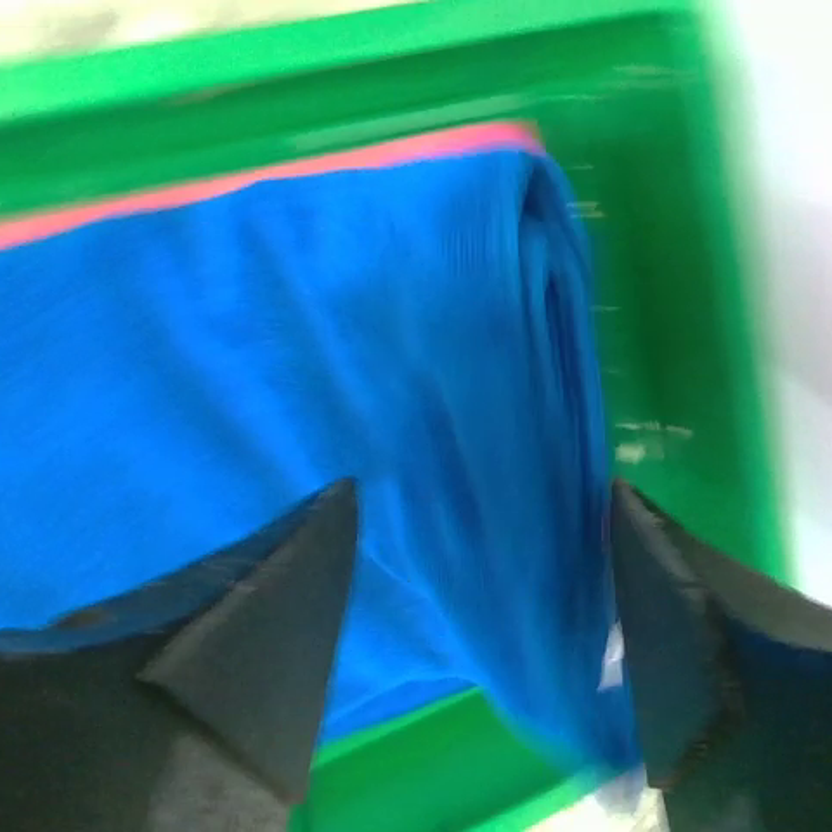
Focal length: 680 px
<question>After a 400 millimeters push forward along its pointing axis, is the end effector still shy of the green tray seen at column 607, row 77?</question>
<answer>nope</answer>
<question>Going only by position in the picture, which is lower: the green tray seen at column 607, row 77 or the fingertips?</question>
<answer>The fingertips are lower in the picture.</answer>
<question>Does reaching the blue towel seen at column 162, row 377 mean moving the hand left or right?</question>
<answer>Left!</answer>
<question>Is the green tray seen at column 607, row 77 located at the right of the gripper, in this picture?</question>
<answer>yep</answer>
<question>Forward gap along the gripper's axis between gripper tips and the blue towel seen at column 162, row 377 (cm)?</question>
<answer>5 centimeters ahead.</answer>
